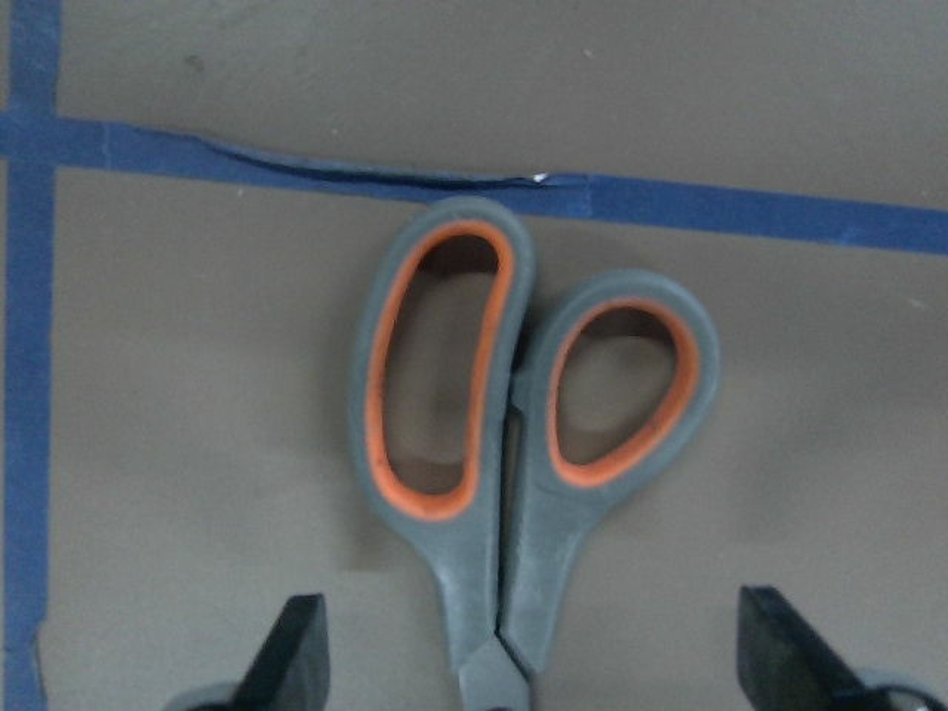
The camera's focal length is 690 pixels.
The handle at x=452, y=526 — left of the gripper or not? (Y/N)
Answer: Y
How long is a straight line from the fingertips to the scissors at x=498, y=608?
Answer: 0.8 cm in a straight line.
